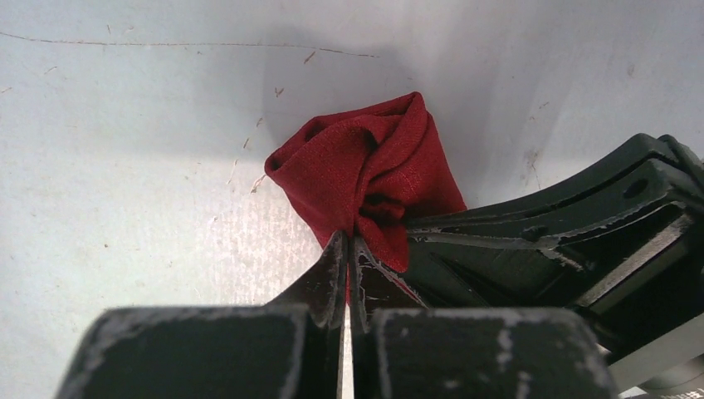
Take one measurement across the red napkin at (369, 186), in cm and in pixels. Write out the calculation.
True span ≈ 6.7 cm
Opposite edges: (313, 230), (437, 134)
Apparent span = √((437 − 313)² + (230 − 134)²) = 157 px
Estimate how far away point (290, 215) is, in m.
0.180
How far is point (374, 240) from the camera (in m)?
0.144
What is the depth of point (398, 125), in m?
0.145
